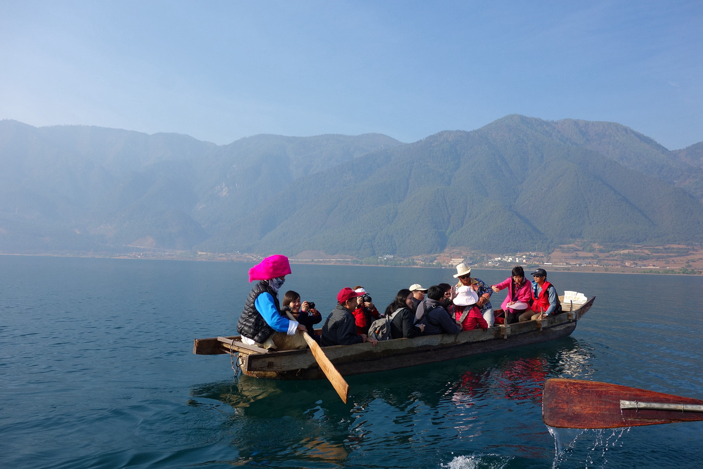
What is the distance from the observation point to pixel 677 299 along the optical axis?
41.6 metres

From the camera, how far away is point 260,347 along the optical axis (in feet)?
30.9

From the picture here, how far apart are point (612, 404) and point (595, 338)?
13.8 meters

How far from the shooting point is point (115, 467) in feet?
20.8

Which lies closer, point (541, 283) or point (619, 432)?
point (619, 432)

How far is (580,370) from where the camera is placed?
12.9m

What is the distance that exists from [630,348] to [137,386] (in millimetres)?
17139

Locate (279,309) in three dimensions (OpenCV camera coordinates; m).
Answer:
(-1.53, 1.60, 9.20)

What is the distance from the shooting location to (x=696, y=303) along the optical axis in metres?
38.6

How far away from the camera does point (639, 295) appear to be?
4394 centimetres

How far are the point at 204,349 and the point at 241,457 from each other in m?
3.88

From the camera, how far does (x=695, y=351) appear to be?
1672 cm

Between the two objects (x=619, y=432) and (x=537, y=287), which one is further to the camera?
(x=537, y=287)

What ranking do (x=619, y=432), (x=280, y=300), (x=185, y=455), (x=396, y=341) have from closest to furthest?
1. (x=185, y=455)
2. (x=619, y=432)
3. (x=396, y=341)
4. (x=280, y=300)

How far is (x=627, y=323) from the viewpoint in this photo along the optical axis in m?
23.5

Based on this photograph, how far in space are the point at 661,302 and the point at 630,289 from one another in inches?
660

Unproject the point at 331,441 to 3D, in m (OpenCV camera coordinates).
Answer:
(-0.34, 3.54, 7.39)

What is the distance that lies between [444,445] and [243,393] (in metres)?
4.61

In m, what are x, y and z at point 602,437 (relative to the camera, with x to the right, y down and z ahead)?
(4.54, 3.65, 7.79)

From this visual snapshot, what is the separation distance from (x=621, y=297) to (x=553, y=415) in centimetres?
4170

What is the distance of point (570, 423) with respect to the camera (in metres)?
6.34

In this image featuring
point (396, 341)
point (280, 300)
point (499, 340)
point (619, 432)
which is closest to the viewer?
point (619, 432)
